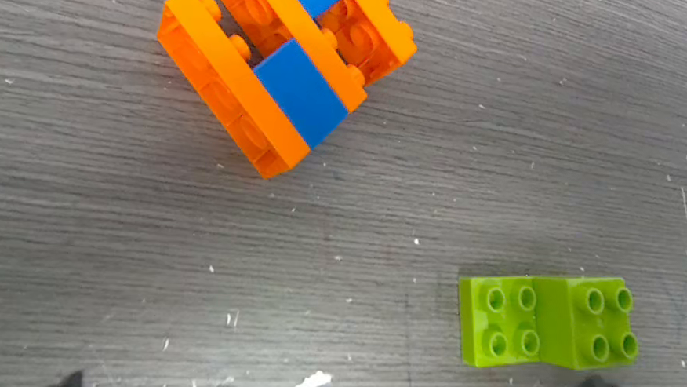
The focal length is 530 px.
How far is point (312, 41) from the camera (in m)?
0.182
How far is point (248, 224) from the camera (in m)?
0.192
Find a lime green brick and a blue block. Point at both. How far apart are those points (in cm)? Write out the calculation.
Lime green brick: pixel (533, 319), depth ≈ 21.9 cm
Blue block: pixel (287, 73), depth ≈ 17.5 cm
Difference in the image plane ≈ 13.6 cm
Depth difference = 21.9 - 17.5 = 4.4 cm
Distance = sqrt(difference in the image plane^2 + depth difference^2) = sqrt(13.6^2 + 4.4^2) = 14.3 cm
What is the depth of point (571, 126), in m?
0.264
